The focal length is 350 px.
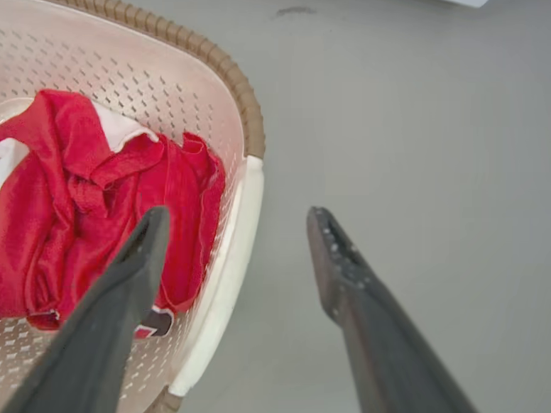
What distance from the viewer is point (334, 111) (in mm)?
382

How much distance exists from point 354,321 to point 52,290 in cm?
24.1

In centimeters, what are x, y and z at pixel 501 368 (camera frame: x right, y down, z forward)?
(21.2, 15.3, 35.3)

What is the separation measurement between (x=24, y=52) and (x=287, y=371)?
0.356 meters

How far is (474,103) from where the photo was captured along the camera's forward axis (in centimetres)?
40.8

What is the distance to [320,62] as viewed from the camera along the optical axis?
39.0 centimetres

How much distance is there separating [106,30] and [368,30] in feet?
0.998

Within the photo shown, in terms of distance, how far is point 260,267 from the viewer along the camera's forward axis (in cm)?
33.8

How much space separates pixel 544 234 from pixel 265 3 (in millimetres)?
389

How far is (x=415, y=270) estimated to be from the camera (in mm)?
360

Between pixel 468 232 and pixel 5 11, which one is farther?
pixel 468 232

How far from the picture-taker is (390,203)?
0.371 metres

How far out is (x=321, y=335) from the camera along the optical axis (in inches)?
13.15

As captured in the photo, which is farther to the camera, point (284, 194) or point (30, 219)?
point (284, 194)

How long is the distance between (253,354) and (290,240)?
111 millimetres

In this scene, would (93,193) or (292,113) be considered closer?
(93,193)

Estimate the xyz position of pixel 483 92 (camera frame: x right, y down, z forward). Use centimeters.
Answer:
(23.0, -12.8, 41.2)

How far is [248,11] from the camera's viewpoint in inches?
15.28

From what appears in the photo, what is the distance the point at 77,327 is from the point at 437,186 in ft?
1.241

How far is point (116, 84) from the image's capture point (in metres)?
0.261

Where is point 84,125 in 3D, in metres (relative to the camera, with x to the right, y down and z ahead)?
(-0.163, -0.069, 0.279)
